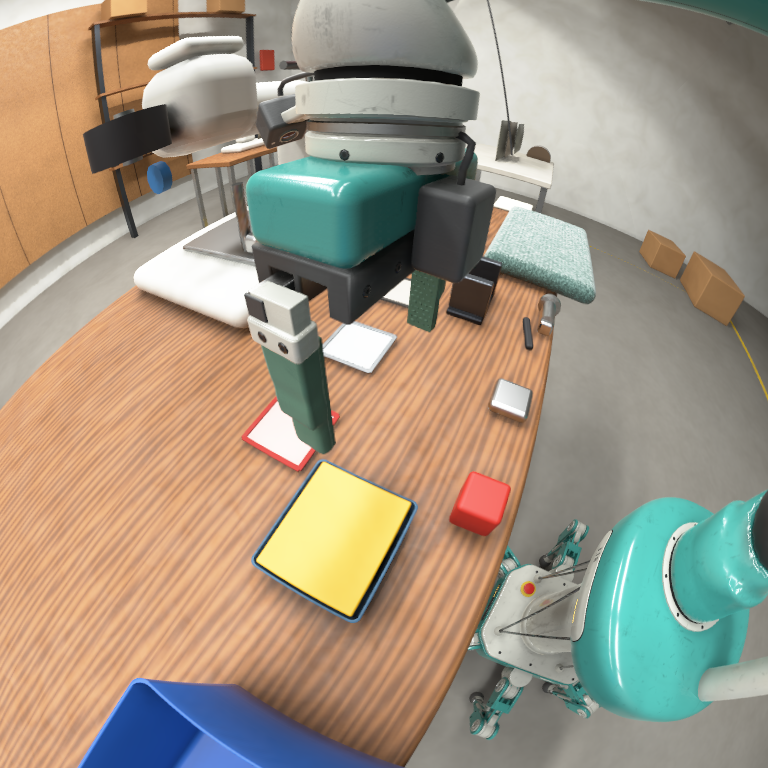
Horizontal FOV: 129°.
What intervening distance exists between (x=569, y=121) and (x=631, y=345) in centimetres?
355.1

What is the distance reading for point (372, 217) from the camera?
0.09m

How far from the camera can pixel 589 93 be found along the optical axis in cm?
270.6

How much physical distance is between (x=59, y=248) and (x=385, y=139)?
456.8 cm

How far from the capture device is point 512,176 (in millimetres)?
1999

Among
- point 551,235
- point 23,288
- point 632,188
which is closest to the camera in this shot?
point 551,235

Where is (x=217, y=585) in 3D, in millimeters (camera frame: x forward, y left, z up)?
(289, 178, -215)

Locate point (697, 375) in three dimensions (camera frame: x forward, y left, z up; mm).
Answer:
(1813, -2387, 65)

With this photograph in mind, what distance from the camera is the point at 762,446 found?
4.468 ft

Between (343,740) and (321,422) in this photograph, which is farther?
(343,740)

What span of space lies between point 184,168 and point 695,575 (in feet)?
17.69

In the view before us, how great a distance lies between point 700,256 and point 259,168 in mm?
6184

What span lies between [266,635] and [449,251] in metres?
0.36

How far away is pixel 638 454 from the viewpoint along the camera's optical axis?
4.516ft

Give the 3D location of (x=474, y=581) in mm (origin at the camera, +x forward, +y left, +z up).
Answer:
(309, -95, -208)

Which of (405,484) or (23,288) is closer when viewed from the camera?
(405,484)

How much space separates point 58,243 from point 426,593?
14.614 ft

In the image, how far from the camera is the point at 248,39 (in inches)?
106.30

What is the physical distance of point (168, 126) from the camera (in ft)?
1.12

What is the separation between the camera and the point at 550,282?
671 millimetres

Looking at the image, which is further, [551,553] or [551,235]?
[551,553]

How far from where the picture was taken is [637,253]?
329.2cm

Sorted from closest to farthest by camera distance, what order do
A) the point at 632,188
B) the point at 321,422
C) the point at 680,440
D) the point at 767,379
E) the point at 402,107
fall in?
the point at 402,107
the point at 321,422
the point at 680,440
the point at 767,379
the point at 632,188
